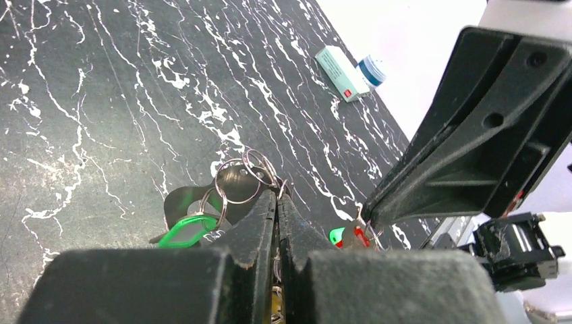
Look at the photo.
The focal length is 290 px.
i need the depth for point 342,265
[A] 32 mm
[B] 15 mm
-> A
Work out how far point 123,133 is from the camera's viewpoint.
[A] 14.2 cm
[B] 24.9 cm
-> B
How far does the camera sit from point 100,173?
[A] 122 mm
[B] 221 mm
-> B
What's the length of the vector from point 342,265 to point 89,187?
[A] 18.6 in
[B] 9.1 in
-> B
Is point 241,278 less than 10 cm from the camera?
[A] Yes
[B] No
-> A
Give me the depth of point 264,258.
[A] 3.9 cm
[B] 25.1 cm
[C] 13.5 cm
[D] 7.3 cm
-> D
